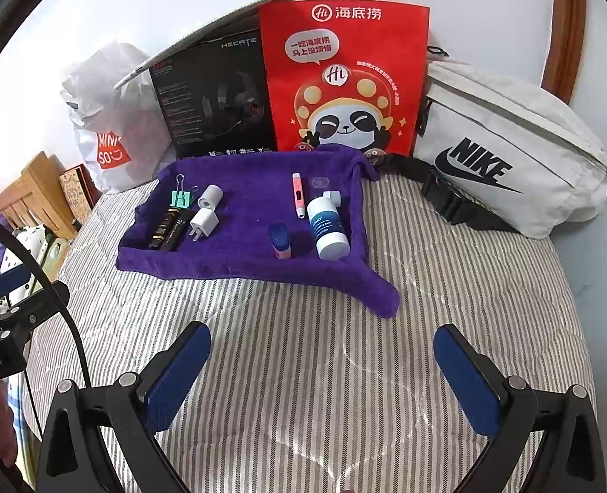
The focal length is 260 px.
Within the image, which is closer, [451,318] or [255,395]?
[255,395]

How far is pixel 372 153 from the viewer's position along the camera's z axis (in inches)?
15.87

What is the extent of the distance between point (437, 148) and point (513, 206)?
14.8cm

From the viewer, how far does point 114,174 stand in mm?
415

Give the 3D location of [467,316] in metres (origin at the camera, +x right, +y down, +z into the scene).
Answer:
(0.182, 0.079, 0.243)

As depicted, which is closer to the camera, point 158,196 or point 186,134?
point 158,196

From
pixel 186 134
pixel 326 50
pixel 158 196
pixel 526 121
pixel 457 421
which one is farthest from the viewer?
pixel 186 134

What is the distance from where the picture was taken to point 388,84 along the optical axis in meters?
0.309

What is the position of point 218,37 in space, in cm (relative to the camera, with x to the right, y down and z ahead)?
(-13.5, -31.2, 28.4)

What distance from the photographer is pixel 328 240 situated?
27.9 cm

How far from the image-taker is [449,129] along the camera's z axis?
1.030ft

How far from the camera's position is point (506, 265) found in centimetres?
27.5

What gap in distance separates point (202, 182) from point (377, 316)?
0.356 meters

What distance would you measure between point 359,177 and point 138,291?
0.347m

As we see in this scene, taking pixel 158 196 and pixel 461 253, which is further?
pixel 158 196

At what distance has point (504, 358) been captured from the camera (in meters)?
0.204

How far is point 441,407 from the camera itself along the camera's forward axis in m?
0.189

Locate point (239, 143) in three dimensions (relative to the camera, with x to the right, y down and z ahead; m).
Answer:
(-0.118, -0.186, 0.440)

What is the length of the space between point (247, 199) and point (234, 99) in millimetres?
172

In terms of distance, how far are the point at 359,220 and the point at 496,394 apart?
25.7cm

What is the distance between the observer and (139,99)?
35.7 cm

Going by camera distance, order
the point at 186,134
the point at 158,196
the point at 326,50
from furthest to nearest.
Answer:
the point at 186,134 → the point at 158,196 → the point at 326,50

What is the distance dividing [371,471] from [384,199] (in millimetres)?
345
